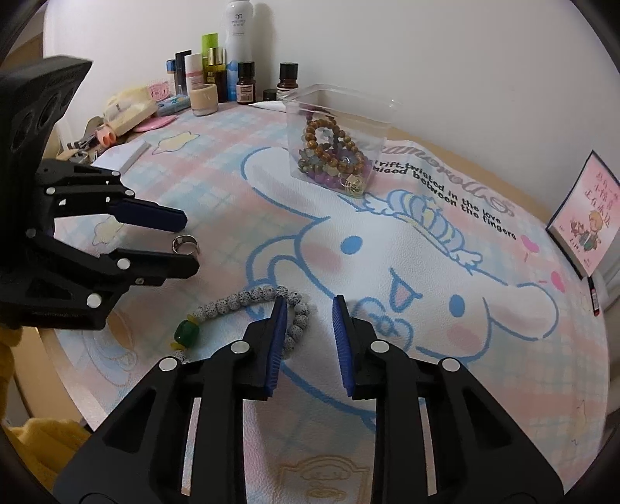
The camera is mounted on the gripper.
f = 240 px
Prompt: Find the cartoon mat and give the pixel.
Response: (407, 248)

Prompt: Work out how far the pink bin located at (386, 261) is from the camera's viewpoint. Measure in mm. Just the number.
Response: Not in the image

